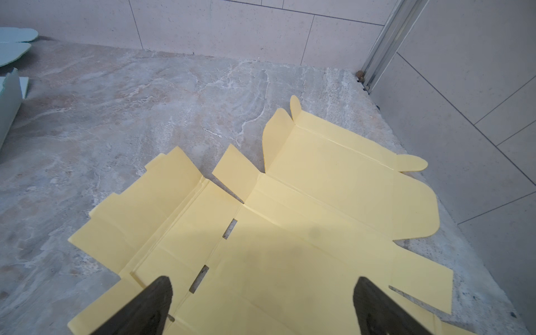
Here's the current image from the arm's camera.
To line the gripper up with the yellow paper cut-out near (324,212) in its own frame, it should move 7 cm right and 3 cm down.
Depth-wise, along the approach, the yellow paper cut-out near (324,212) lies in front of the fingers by 10 cm.
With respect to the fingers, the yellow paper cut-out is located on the right.
